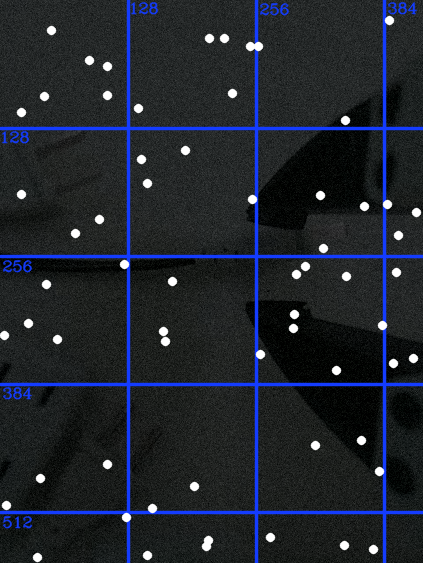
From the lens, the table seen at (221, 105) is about 5.8 inches away.
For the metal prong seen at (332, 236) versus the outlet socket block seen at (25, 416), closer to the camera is the outlet socket block.
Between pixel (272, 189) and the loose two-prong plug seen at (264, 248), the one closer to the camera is pixel (272, 189).
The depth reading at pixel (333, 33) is 6.5 inches.
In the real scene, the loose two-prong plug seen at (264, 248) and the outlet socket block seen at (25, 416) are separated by 3.6 inches, point to point.
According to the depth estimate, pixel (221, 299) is 5.7 inches from the camera.
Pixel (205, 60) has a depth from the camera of 5.7 inches.
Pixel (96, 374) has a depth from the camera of 5.1 inches.
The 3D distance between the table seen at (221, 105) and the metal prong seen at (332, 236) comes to 2.5 inches.
